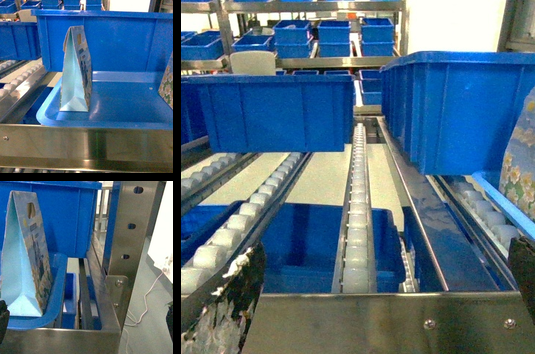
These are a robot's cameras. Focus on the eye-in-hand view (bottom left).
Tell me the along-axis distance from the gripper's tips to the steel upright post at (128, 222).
Still 21.1 cm.
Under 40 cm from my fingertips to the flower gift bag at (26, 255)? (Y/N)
Y
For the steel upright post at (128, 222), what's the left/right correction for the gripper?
My estimate is 7.6 cm right.
